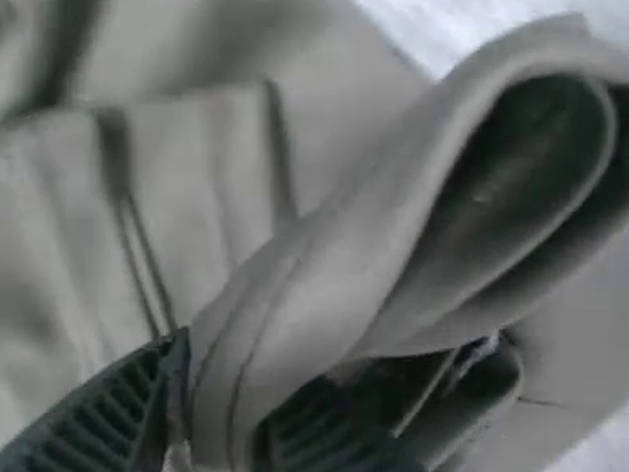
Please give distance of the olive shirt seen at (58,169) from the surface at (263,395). Approximately 0.078 m.
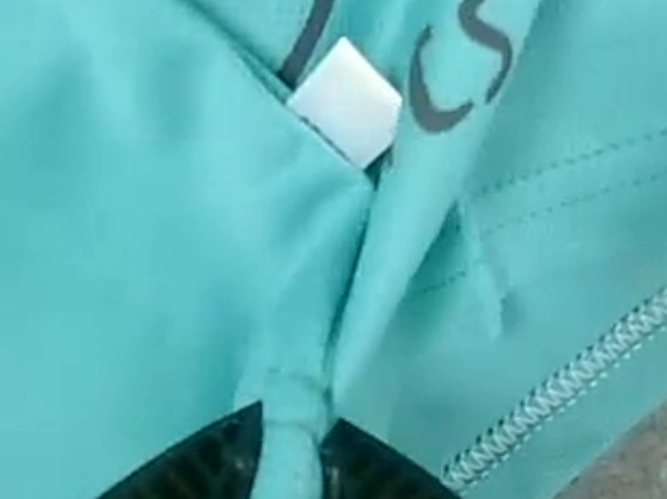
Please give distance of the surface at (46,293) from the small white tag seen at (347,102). Approximately 0.049 m.
